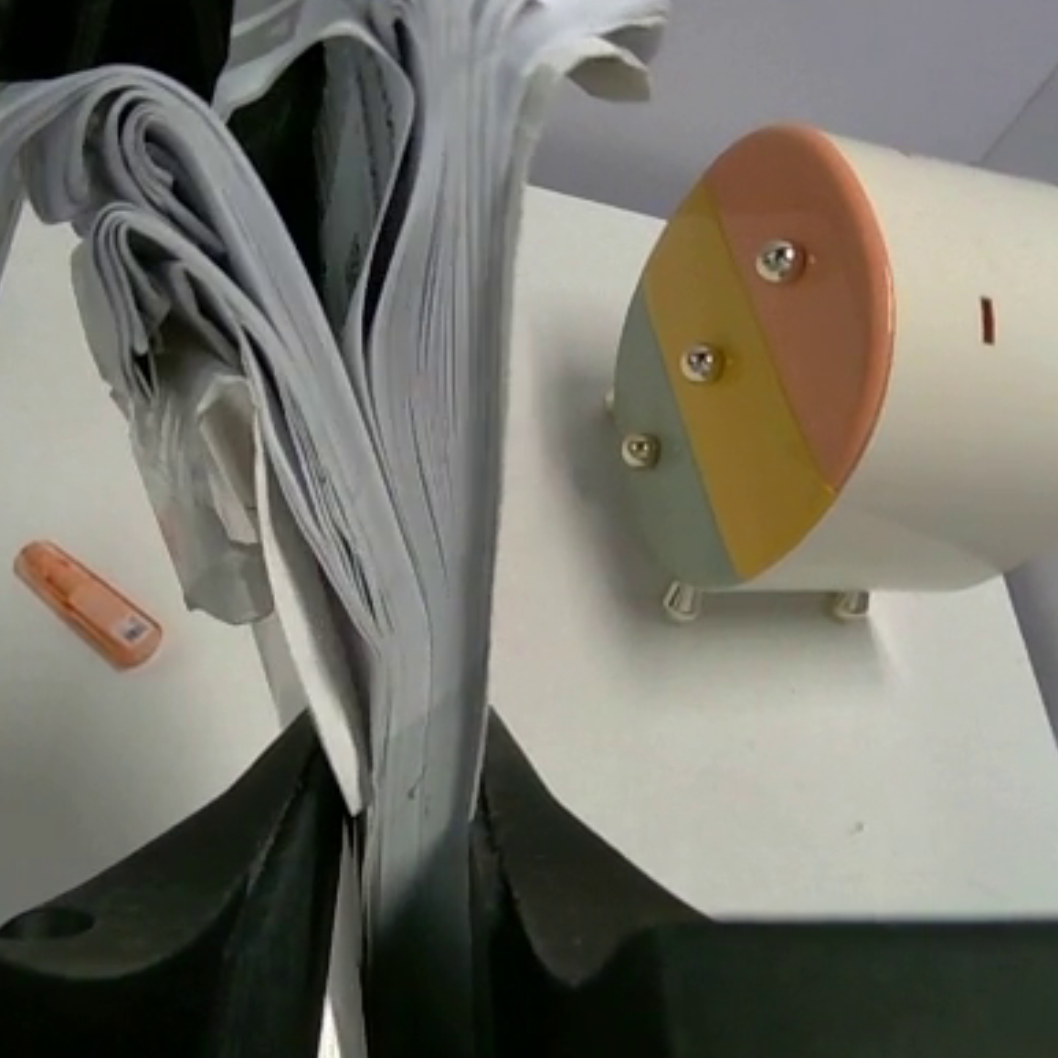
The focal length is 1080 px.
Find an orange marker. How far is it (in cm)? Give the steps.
Location: (124, 634)
Endpoints: (20, 551), (148, 654)
Span in the image = sqrt((148 - 20)^2 + (654 - 551)^2) = 164 px
Physical span ≈ 8.6 cm
Depth = focal length * physical span / span in the image = 1080 * 8.6 / 164 = 56.6 cm
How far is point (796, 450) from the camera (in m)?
0.518
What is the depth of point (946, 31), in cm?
78.4
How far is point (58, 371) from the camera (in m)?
0.619
